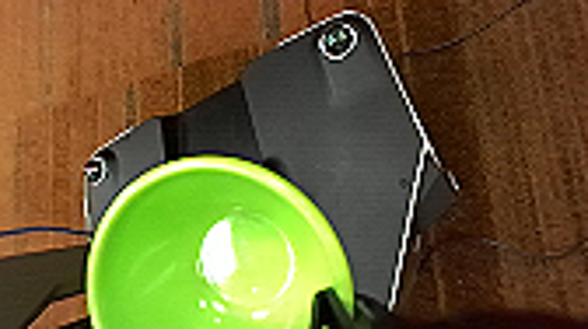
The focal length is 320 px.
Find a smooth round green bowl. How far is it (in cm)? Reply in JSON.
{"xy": [204, 225], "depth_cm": 17.6}
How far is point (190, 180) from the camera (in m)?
0.164
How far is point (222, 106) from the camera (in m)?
0.597
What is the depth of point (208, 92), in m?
0.886
